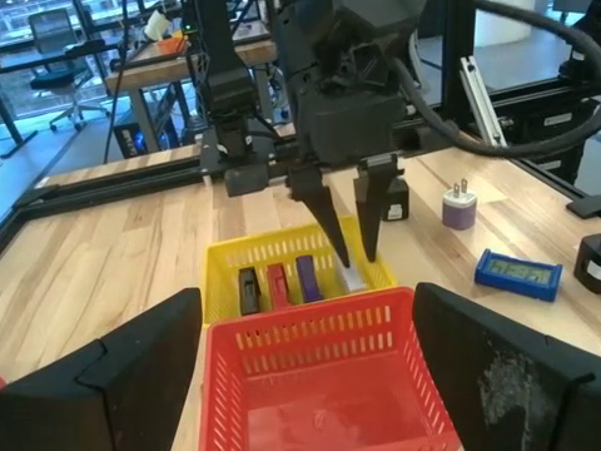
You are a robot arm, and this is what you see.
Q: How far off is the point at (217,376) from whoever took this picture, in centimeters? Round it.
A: It's 27 cm away.
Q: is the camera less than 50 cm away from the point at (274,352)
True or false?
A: True
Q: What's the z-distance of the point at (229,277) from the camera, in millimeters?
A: It's about 394 mm away.
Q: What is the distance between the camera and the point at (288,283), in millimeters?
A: Somewhere near 404 mm.
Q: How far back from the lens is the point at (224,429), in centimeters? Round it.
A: 25 cm.
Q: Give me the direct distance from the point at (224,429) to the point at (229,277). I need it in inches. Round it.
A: Looks like 6 in.
